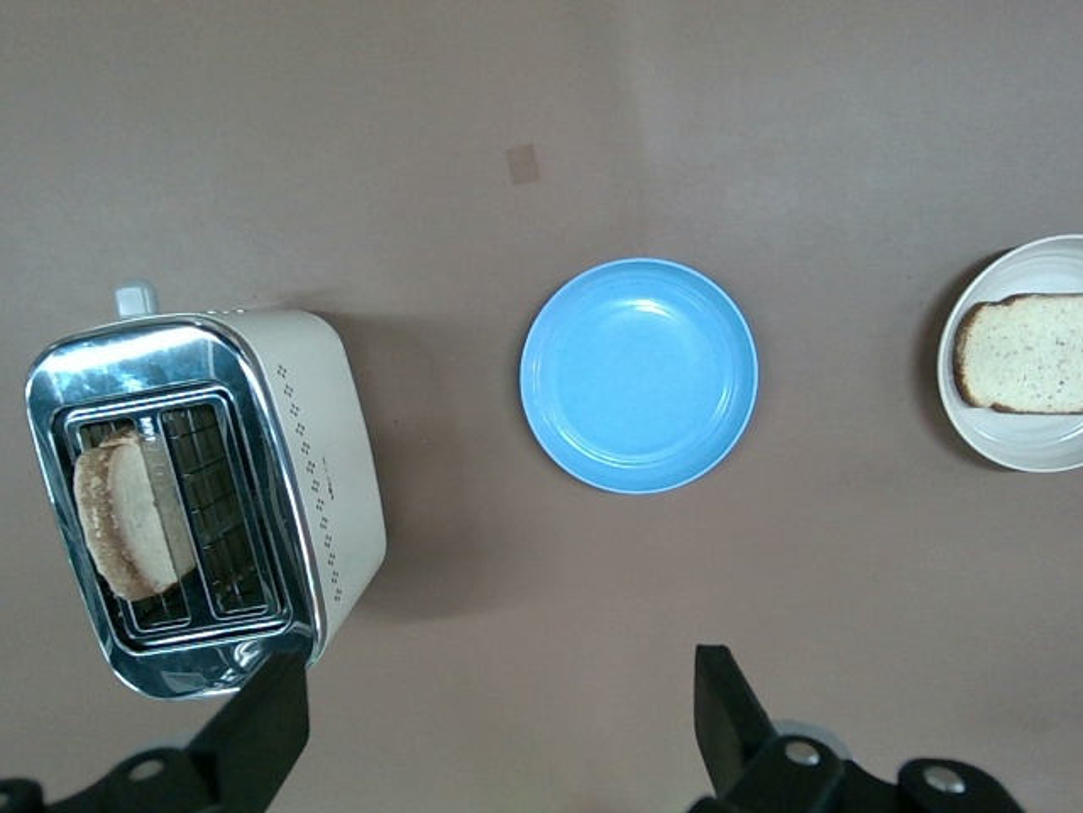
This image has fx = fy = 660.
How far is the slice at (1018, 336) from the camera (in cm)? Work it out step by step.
Real size ≈ 9.9 cm
Edges: (1018, 295), (1018, 412)
Size in pixels = 412 - 295 = 117 px
Distance from the camera = focal length · real size / size in pixels = 660 · 9.9 / 117 = 55.8 cm
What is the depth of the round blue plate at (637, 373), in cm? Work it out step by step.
Real size ≈ 20.1 cm
Edges: (520, 376), (757, 376)
Size in pixels = 757 - 520 = 237 px
Distance from the camera = focal length · real size / size in pixels = 660 · 20.1 / 237 = 56.0 cm
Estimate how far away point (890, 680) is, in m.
0.623
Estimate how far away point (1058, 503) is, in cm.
59.0
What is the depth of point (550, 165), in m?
0.545
